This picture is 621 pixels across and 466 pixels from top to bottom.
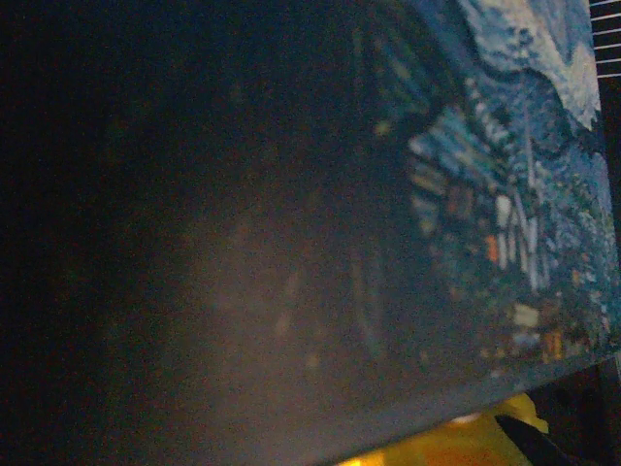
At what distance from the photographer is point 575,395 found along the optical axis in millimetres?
119

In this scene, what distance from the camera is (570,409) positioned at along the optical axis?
0.118m

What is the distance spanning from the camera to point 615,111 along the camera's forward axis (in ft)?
1.660

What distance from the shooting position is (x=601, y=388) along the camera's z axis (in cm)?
11.8
